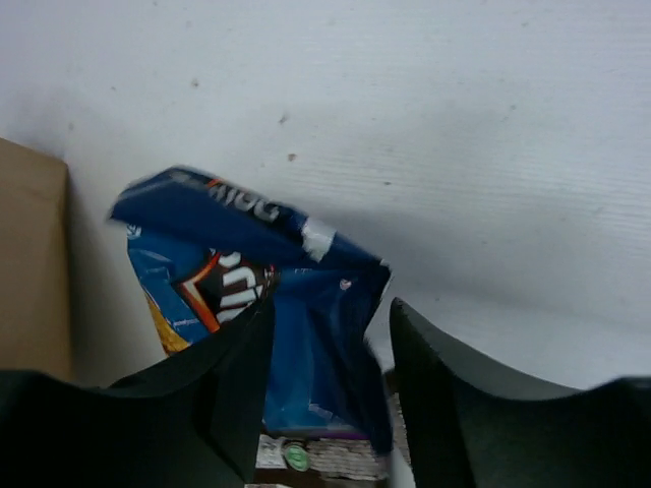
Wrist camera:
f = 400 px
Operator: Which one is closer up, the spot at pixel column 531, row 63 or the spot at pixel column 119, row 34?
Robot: The spot at pixel column 531, row 63
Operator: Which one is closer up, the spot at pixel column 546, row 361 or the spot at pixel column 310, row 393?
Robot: The spot at pixel column 310, row 393
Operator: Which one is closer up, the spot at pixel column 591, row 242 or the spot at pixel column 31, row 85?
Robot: The spot at pixel column 591, row 242
